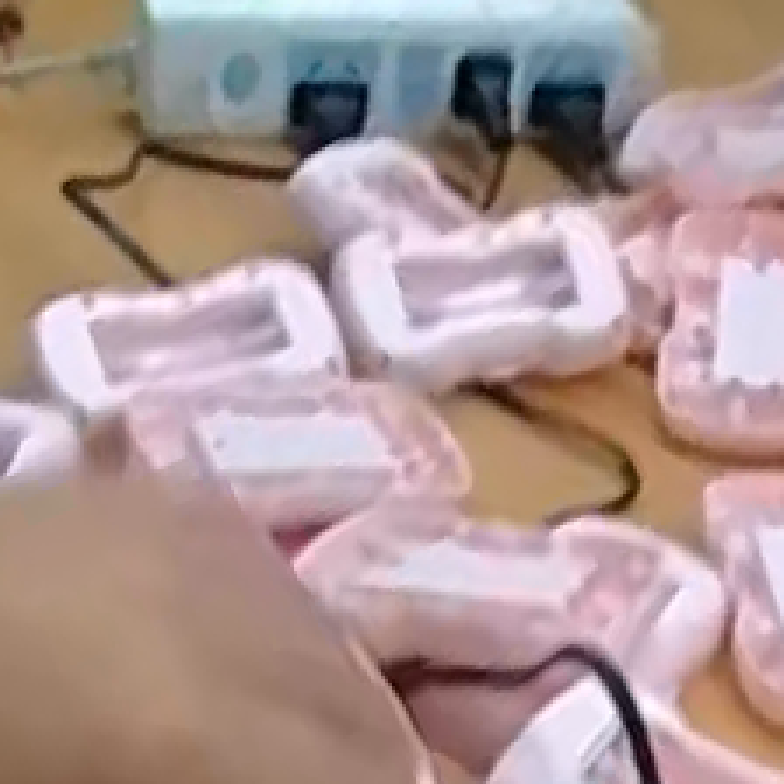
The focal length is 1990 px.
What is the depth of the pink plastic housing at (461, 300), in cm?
59.9
